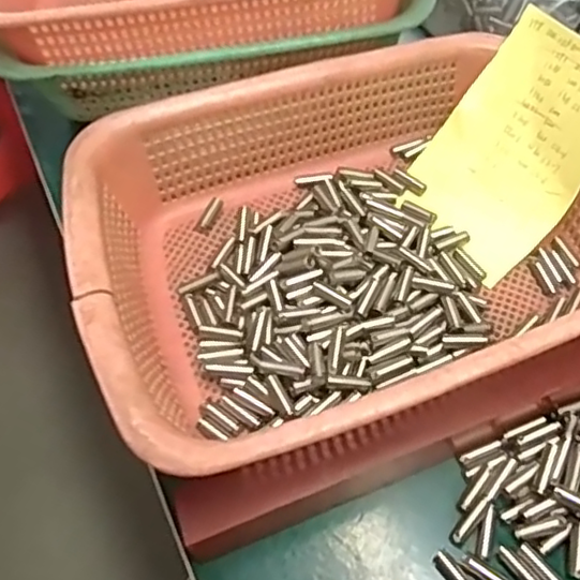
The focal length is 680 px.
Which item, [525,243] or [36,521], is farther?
[36,521]

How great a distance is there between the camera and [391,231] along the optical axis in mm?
411

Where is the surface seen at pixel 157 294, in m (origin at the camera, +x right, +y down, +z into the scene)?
(-0.074, 0.001, 0.403)

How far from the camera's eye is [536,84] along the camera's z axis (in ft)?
1.301

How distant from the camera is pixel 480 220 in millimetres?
415

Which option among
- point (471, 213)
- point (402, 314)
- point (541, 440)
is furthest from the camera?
point (471, 213)

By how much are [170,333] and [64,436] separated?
110.6 centimetres

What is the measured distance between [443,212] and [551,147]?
79mm

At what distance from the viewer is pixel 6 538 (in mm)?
1367

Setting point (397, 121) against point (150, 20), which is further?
point (397, 121)

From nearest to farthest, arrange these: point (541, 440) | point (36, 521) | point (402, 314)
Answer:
1. point (541, 440)
2. point (402, 314)
3. point (36, 521)

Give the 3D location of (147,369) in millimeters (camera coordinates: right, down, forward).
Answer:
(-72, 40, 367)

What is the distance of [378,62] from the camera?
0.411 m

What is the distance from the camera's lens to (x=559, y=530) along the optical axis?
31.9 cm

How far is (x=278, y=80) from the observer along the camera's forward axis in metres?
0.404

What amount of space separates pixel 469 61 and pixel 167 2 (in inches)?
7.45

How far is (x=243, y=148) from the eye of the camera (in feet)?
1.406

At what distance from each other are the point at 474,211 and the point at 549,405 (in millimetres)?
134

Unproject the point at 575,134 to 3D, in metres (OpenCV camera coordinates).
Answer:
(0.169, -0.093, 0.378)

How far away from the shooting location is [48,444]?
1.397 meters

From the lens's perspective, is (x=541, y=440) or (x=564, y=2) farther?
(x=564, y=2)

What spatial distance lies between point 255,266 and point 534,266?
168mm

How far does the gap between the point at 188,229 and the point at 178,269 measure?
3.1 centimetres
